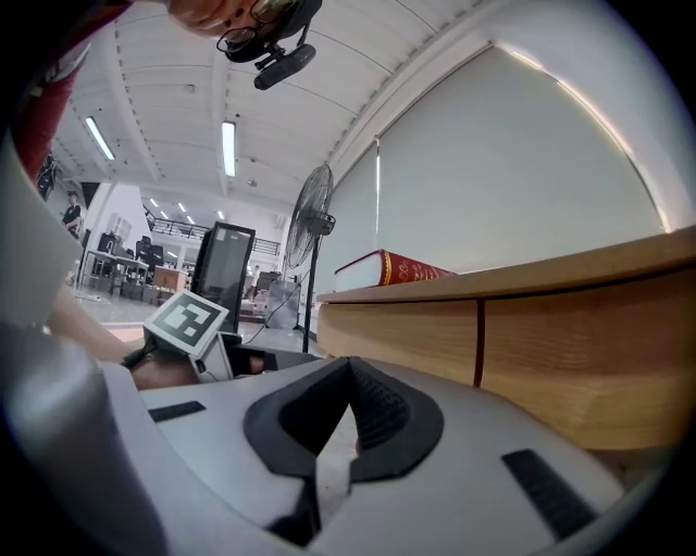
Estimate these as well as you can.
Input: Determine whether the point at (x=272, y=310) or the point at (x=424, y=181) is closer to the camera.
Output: That's the point at (x=424, y=181).
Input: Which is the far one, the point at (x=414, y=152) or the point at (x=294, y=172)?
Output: I'd go with the point at (x=294, y=172).
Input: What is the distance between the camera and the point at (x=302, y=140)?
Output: About 2.13 meters from the camera.
